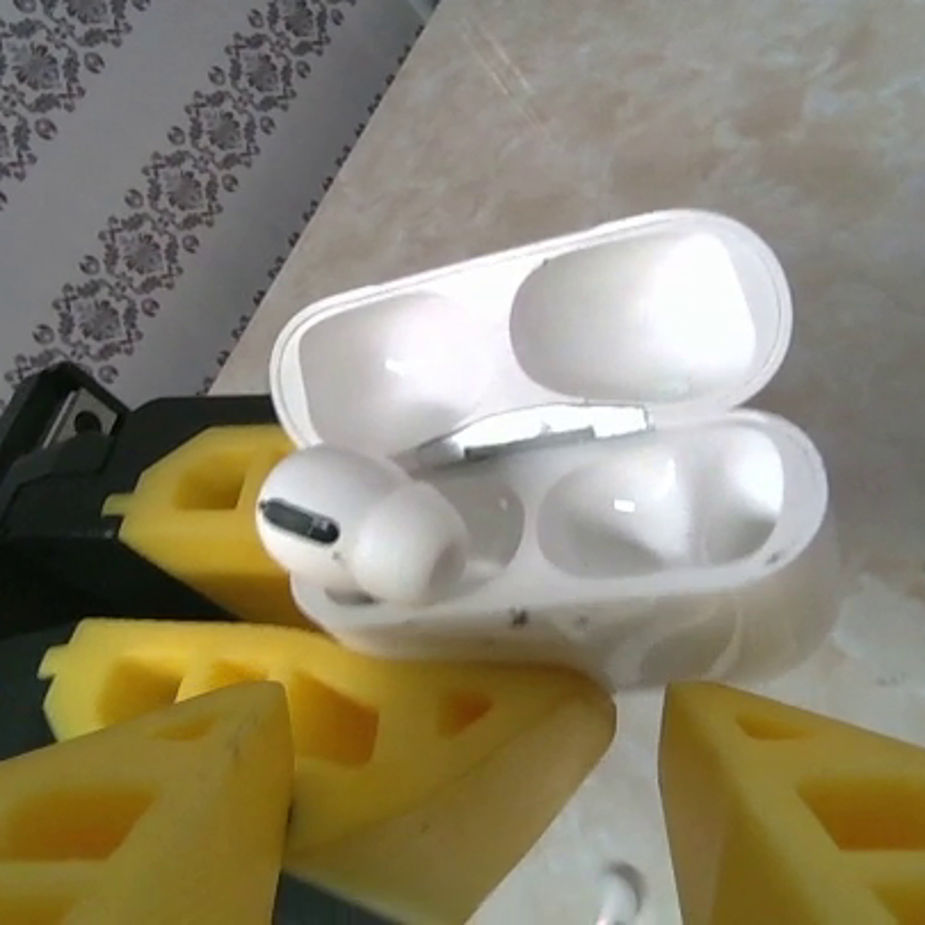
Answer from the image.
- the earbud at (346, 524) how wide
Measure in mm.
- 15mm
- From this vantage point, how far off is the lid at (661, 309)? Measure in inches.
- 3.7in
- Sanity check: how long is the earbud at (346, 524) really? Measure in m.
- 0.022m
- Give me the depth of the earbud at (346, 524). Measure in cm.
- 9.1cm
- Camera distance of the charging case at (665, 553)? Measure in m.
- 0.092m
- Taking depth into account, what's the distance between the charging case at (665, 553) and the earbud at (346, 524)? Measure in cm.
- 3.3cm
